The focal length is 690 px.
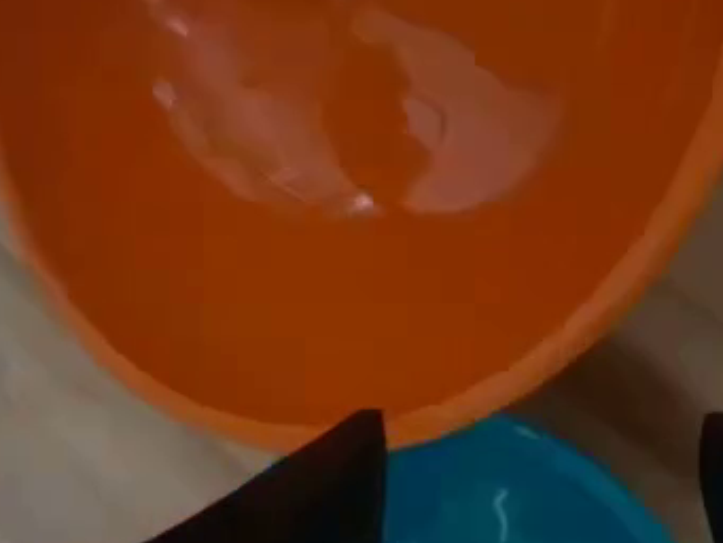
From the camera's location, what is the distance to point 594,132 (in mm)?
206

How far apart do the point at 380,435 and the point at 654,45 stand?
15.0cm

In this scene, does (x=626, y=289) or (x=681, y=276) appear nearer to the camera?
(x=626, y=289)

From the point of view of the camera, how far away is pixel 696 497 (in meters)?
0.204

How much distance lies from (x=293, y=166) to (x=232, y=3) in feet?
0.192

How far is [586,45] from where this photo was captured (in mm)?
213

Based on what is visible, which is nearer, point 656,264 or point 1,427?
point 656,264

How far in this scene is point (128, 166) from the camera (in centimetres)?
24.5

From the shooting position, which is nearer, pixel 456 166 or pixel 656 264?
pixel 656 264

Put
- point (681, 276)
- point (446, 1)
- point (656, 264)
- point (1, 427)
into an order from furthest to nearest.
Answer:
1. point (1, 427)
2. point (446, 1)
3. point (681, 276)
4. point (656, 264)

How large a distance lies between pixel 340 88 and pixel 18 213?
0.364ft

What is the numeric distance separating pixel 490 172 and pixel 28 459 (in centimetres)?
29.3

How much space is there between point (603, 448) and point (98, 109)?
0.201m

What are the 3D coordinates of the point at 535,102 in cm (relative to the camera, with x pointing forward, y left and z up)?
(22.4, -5.7, 5.6)

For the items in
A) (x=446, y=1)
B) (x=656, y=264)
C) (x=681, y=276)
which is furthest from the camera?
(x=446, y=1)

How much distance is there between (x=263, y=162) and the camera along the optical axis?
0.844 ft

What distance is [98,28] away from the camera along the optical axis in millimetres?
244

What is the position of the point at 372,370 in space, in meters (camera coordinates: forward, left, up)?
(0.188, -0.003, -0.027)

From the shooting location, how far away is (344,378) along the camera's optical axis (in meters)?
0.189

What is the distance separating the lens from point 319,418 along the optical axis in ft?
0.564

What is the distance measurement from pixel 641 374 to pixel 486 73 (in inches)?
4.45

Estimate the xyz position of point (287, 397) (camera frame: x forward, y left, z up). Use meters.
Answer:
(0.187, 0.019, -0.034)

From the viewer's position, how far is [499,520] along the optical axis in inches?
8.95
